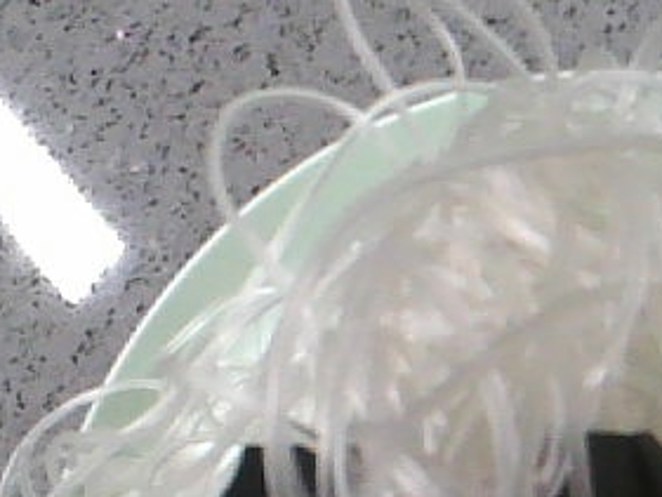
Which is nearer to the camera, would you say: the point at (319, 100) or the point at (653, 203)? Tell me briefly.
The point at (653, 203), by the look of it.
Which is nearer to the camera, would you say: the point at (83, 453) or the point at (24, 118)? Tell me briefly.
The point at (83, 453), by the look of it.
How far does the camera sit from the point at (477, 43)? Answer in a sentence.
I'd estimate 23.1 cm.
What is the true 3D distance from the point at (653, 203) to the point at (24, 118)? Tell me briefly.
Roughly 16.3 cm in a straight line.
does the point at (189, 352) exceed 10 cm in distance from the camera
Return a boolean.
True
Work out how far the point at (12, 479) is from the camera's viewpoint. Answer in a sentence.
It's roughly 23.8 cm from the lens.
